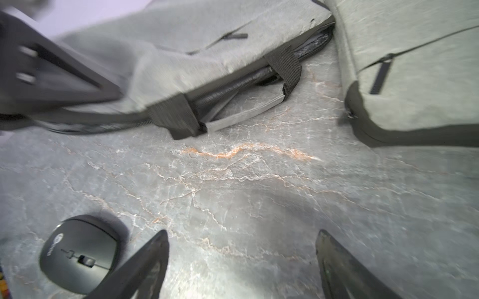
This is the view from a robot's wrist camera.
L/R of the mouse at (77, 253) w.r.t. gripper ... Left
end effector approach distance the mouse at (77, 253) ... 5.1 cm
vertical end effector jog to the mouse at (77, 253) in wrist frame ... 9.1 cm down
